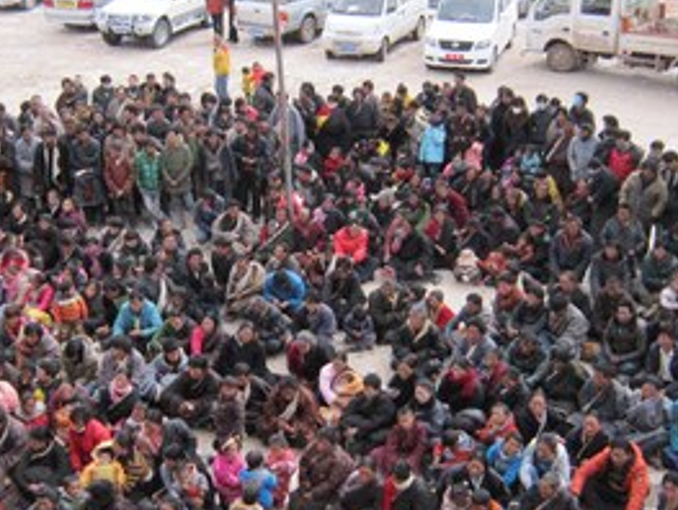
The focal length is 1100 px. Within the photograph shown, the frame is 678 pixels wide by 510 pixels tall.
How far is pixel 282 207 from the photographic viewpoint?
14.2 metres

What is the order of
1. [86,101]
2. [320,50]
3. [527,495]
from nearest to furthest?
[527,495]
[86,101]
[320,50]

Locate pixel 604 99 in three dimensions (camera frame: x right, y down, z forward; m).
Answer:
(4.99, -2.95, 20.88)

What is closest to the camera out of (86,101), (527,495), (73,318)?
(527,495)

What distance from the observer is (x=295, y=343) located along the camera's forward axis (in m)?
10.6

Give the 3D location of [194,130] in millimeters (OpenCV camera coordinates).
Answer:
(-2005, -1733, 15070)

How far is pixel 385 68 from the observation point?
23138 mm

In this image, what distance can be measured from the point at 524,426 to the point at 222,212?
6.24 m

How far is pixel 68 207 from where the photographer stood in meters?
14.1

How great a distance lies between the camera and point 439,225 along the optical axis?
13.5 m

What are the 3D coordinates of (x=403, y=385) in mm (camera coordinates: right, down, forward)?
(570, 1161, 9831)

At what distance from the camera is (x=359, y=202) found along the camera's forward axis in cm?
1409

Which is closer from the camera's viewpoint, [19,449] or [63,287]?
[19,449]

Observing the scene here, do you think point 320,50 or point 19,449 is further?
point 320,50

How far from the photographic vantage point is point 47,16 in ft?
86.9

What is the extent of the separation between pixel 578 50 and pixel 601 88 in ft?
4.13

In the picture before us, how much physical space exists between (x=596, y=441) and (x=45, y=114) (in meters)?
9.74

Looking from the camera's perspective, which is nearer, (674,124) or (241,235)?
(241,235)

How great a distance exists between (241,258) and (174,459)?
387cm

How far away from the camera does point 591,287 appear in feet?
40.2

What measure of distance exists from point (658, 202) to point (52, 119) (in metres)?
8.40

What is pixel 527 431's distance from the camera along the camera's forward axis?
9.58 metres

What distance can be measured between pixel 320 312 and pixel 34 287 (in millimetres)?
3136
